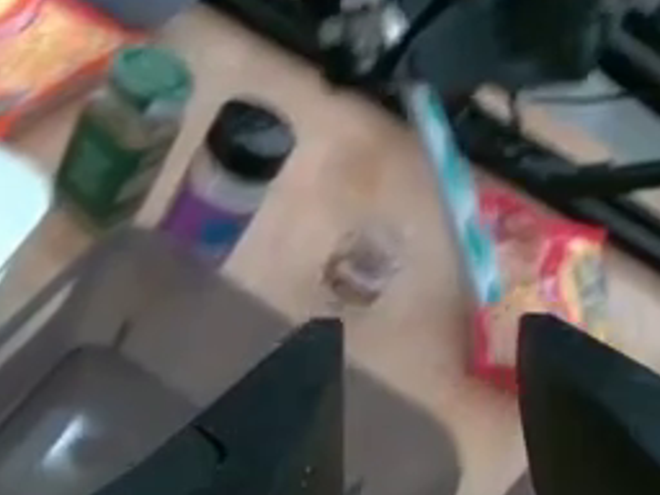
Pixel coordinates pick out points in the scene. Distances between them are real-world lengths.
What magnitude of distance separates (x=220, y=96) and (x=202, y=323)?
0.259 meters

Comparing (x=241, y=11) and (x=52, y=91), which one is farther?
(x=241, y=11)

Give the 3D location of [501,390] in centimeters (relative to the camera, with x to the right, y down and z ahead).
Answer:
(11.3, 9.3, 55.2)

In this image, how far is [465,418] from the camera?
1.704 ft

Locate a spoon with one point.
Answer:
(449, 202)

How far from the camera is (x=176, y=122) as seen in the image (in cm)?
43.7

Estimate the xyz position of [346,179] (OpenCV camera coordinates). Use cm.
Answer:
(1.3, -5.2, 62.5)

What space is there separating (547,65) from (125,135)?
227 mm

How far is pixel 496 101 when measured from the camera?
791 mm

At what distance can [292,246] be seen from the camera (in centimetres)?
54.9

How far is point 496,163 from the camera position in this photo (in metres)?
0.724

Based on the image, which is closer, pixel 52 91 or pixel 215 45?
pixel 52 91

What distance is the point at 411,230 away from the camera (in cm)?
62.1

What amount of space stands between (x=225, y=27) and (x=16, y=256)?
0.386 m

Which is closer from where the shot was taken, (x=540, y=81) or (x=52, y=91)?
(x=540, y=81)

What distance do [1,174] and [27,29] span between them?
166 mm

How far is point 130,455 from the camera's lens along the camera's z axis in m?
0.397

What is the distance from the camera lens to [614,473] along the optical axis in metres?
0.077
